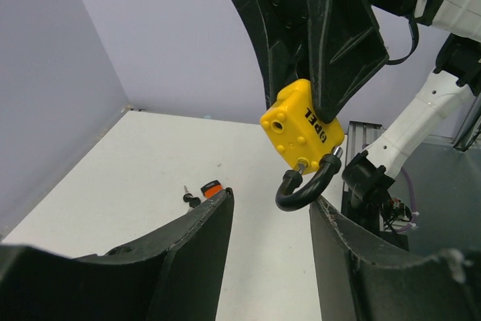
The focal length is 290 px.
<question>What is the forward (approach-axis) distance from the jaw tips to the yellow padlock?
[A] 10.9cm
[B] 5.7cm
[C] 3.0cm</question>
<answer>C</answer>
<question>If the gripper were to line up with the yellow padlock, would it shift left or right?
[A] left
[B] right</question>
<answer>B</answer>
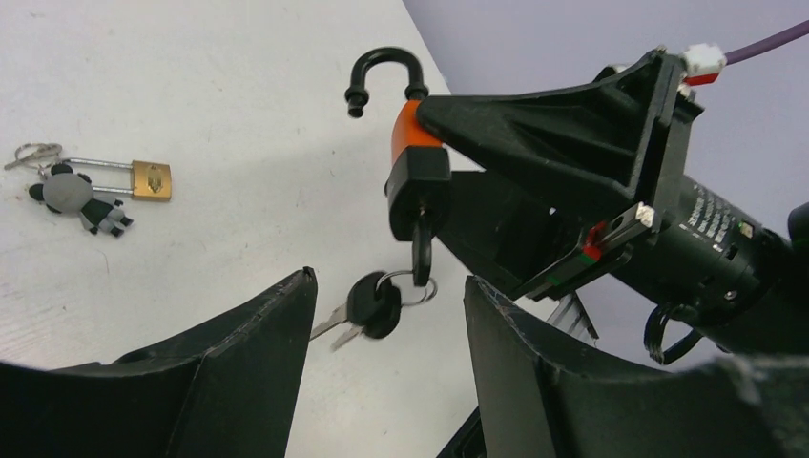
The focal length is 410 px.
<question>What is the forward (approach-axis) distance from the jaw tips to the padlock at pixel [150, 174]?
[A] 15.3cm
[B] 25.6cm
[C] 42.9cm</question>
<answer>A</answer>
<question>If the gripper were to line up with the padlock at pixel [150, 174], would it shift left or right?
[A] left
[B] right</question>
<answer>A</answer>
